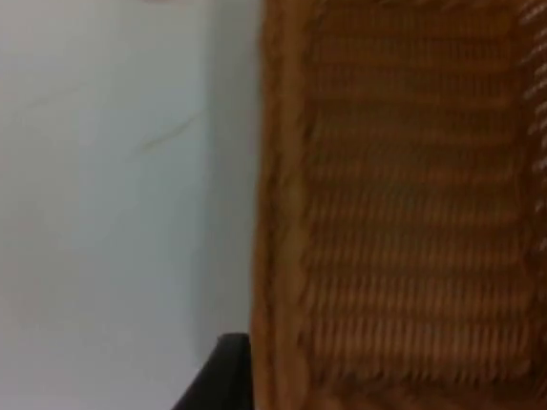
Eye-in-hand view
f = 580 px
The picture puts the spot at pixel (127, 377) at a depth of 30.2 cm.
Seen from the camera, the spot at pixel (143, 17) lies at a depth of 37.0 cm.
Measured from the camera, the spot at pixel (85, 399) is 29.5 cm away.
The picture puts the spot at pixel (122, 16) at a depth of 36.8 cm.
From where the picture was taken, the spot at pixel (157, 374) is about 30.4 cm away.
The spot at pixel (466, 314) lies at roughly 32.9 cm from the camera.
